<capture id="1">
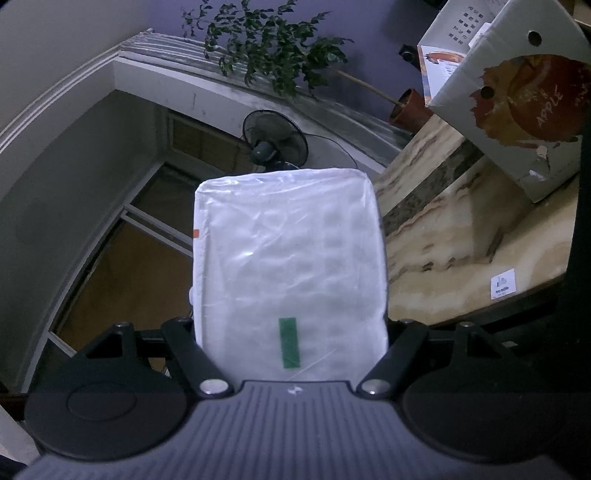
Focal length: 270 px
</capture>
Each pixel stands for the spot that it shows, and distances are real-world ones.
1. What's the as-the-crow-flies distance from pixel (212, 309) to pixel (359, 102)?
1.89 m.
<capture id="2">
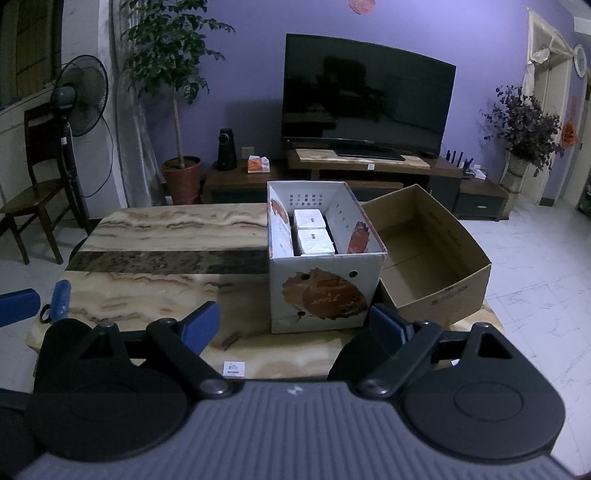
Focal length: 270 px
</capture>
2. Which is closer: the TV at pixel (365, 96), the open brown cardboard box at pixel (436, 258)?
The open brown cardboard box.
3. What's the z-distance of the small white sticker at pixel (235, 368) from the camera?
0.50 m.
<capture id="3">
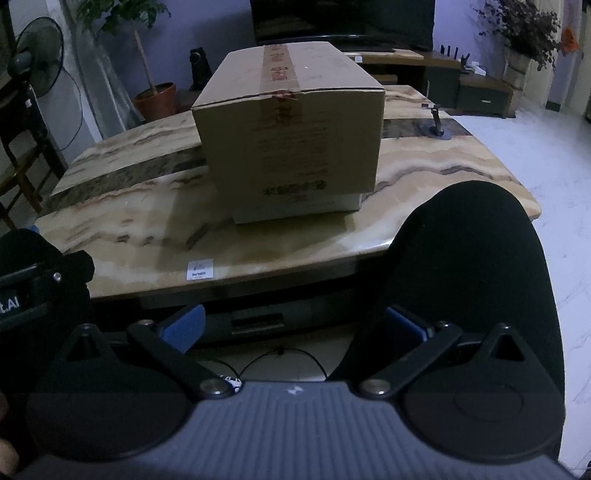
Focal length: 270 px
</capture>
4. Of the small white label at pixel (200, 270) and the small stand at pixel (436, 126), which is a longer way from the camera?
The small stand.
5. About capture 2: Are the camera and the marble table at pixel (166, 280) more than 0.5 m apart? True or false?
True.
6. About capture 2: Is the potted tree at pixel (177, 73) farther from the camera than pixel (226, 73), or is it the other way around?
Pixel (226, 73).
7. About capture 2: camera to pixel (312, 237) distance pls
0.64 m.
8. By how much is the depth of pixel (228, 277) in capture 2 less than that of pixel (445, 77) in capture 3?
0.62 m.
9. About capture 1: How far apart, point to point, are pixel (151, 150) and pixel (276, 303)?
3.52 m.
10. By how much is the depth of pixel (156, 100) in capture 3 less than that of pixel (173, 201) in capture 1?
1.81 m.
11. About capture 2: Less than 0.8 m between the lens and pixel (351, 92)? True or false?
False.
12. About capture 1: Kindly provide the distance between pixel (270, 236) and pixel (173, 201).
3.23 m.
